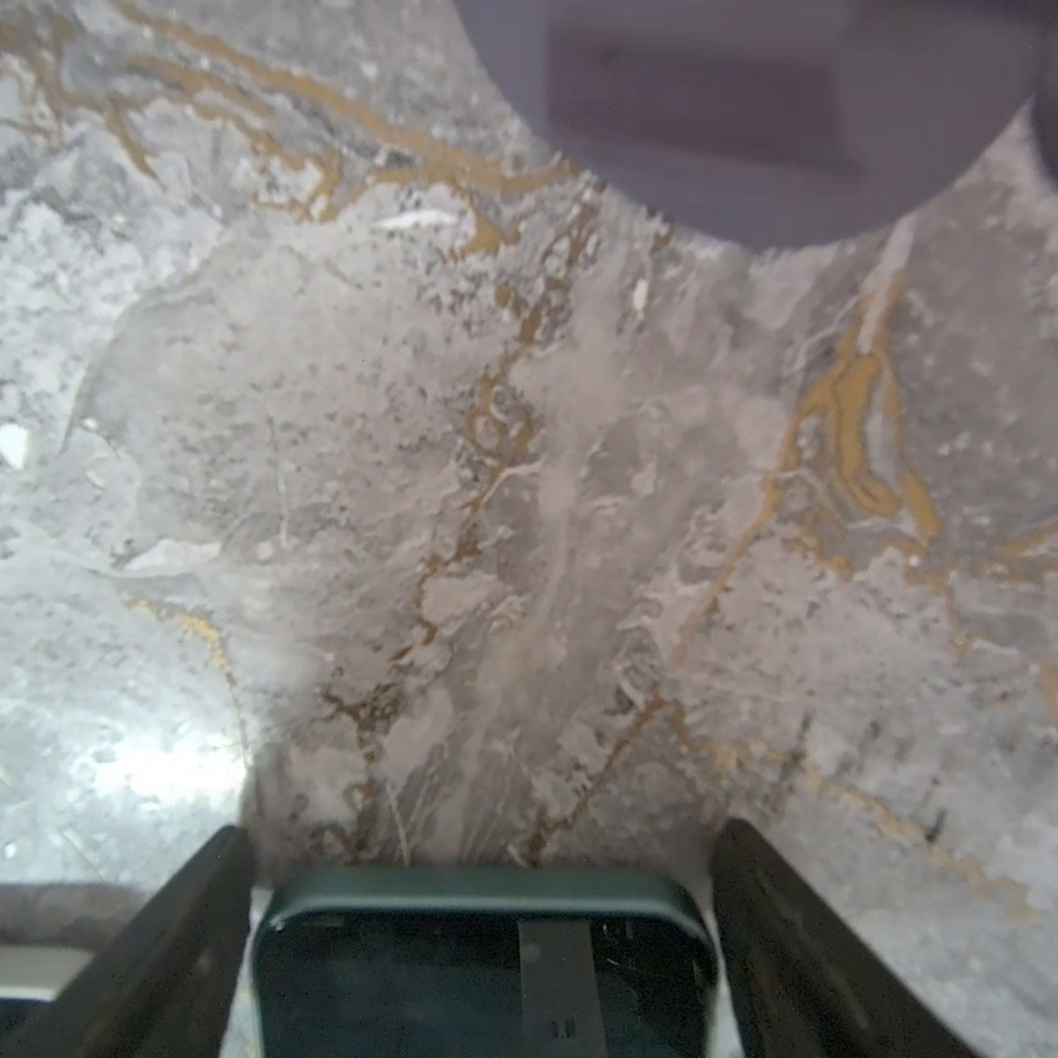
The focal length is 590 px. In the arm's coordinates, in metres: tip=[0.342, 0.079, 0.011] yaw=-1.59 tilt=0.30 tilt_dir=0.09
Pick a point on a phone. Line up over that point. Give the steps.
Phone: pixel (480, 971)
Spot straight below the gripper: (472, 855)
Gap right in the image ≈ 0.001 m
Gap up in the image ≈ -0.012 m
Image right, in the arm's axes = (cos(yaw), sin(yaw)) = (cos(-1.59), sin(-1.59)) = (-0.019, -1.000)
Image up, in the arm's axes = (-sin(yaw), cos(yaw)) = (1.000, -0.019)
Move = gap right × image right + gap up × image up = 0.001 × (-0.019, -1.000) + (-0.012) × (1.000, -0.019) = (-0.012, -0.001) m
Goal = tip + move = (0.342, 0.079) + (-0.012, -0.001) = (0.330, 0.078) m
Length of the move = √((-0.012)² + (-0.001)²) = 0.012 m
Lined up before the move (within 0.02 m)? 0.012 < 0.02, so yes
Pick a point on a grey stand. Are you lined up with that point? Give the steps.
Grey stand: pixel (729, 120)
Spot straight below the gripper: (472, 855)
Gap right in the image ≈ 0.034 m
Gap up in the image ≈ 0.101 m
Image right, in the arm's axes = (cos(yaw), sin(yaw)) = (cos(-1.59), sin(-1.59)) = (-0.019, -1.000)
Image up, in the arm's axes = (-sin(yaw), cos(yaw)) = (1.000, -0.019)
Move = gap right × image right + gap up × image up = 0.034 × (-0.019, -1.000) + 0.101 × (1.000, -0.019) = (0.100, -0.036) m
Goal = tip + move = (0.342, 0.079) + (0.100, -0.036) = (0.442, 0.043) m
Length of the move = √(0.100² + (-0.036)²) = 0.106 m
Lined up (within 0.02 m)? 0.106 ≥ 0.02, so no
